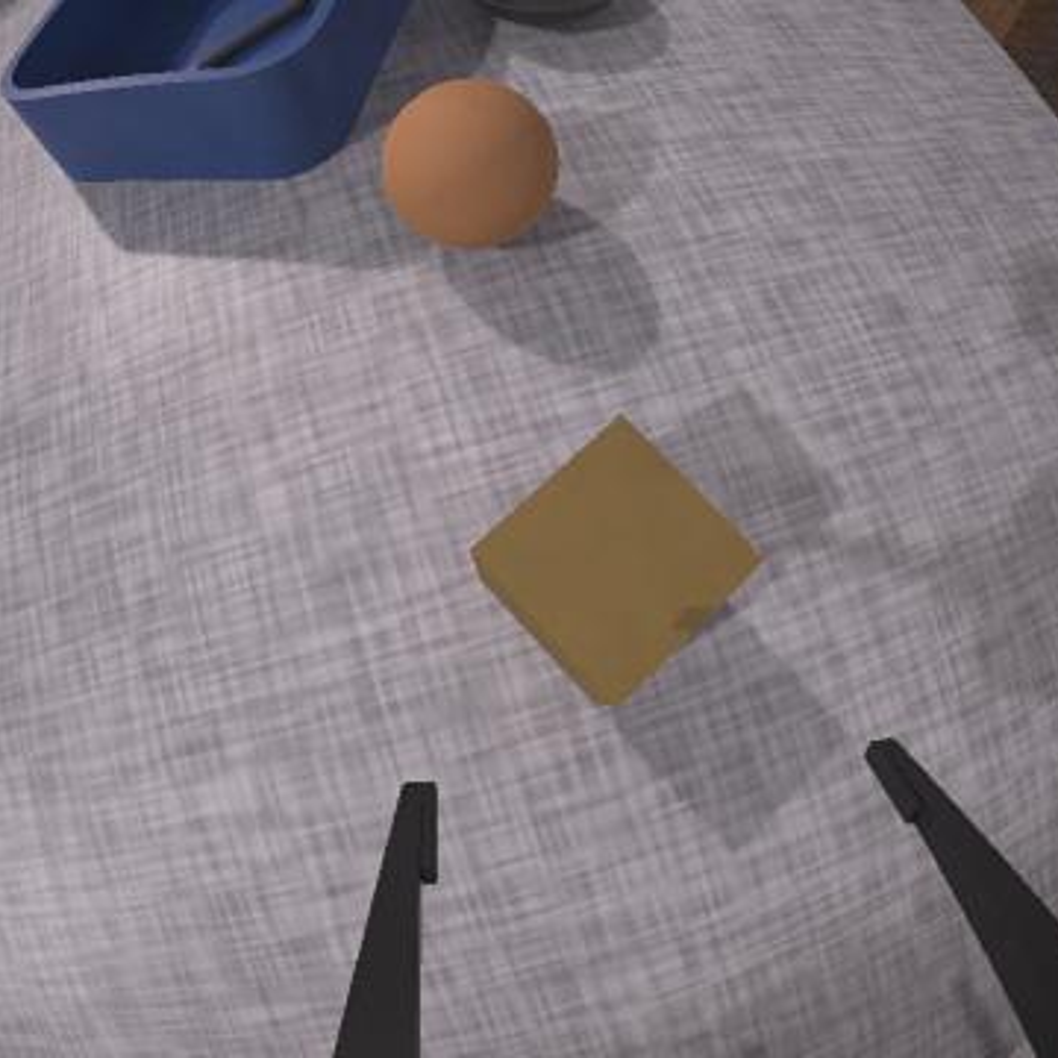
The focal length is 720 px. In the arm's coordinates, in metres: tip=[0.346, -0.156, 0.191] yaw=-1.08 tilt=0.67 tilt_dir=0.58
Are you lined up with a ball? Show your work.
Ball: at (471, 163)
Where the gripper would land, going straight down: (598, 733)
Offset right in the image: about -0.031 m
Offset up in the image: about 0.169 m
Image right, in the arm's axes = (cos(yaw), sin(yaw)) = (cos(-1.08), sin(-1.08)) = (0.471, -0.882)
Image up, in the arm's axes = (-sin(yaw), cos(yaw)) = (0.882, 0.471)
Move = offset right * image right + offset up * image up = -0.031 * (0.471, -0.882) + 0.169 * (0.882, 0.471) = (0.134, 0.107) m
Goal = tip + move = (0.346, -0.156) + (0.134, 0.107) = (0.480, -0.049) m
Length of the move = sqrt(0.134^2 + 0.107^2) = 0.171 m
Lined up (within 0.02 m)? 0.171 >= 0.02, so no
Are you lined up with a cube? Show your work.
Cube: at (612, 562)
Where the gripper would land, going straight down: (598, 733)
Offset right in the image: about 0.000 m
Offset up in the image: about 0.045 m
Image right, in the arm's axes = (cos(yaw), sin(yaw)) = (cos(-1.08), sin(-1.08)) = (0.471, -0.882)
Image up, in the arm's axes = (-sin(yaw), cos(yaw)) = (0.882, 0.471)
Move = offset right * image right + offset up * image up = 0.000 * (0.471, -0.882) + 0.045 * (0.882, 0.471) = (0.040, 0.021) m
Goal = tip + move = (0.346, -0.156) + (0.040, 0.021) = (0.386, -0.135) m
Length of the move = sqrt(0.040^2 + 0.021^2) = 0.045 m
Lined up (within 0.02 m)? 0.045 >= 0.02, so no
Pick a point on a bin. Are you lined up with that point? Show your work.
Bin: at (195, 110)
Where the gripper would land, going straight down: (598, 733)
Offset right in the image: about -0.135 m
Offset up in the image: about 0.224 m
Image right, in the arm's axes = (cos(yaw), sin(yaw)) = (cos(-1.08), sin(-1.08)) = (0.471, -0.882)
Image up, in the arm's axes = (-sin(yaw), cos(yaw)) = (0.882, 0.471)
Move = offset right * image right + offset up * image up = -0.135 * (0.471, -0.882) + 0.224 * (0.882, 0.471) = (0.134, 0.225) m
Goal = tip + move = (0.346, -0.156) + (0.134, 0.225) = (0.480, 0.069) m
Length of the move = sqrt(0.134^2 + 0.225^2) = 0.262 m
Lined up (within 0.02 m)? 0.262 >= 0.02, so no
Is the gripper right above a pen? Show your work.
Pen: at (251, 36)
Where the gripper would land, going straight down: (598, 733)
Offset right in the image: about -0.139 m
Offset up in the image: about 0.316 m
Image right, in the arm's axes = (cos(yaw), sin(yaw)) = (cos(-1.08), sin(-1.08)) = (0.471, -0.882)
Image up, in the arm's axes = (-sin(yaw), cos(yaw)) = (0.882, 0.471)
Move = offset right * image right + offset up * image up = -0.139 * (0.471, -0.882) + 0.316 * (0.882, 0.471) = (0.213, 0.271) m
Goal = tip + move = (0.346, -0.156) + (0.213, 0.271) = (0.559, 0.115) m
Length of the move = sqrt(0.213^2 + 0.271^2) = 0.345 m
Lined up (within 0.02 m)? 0.345 >= 0.02, so no
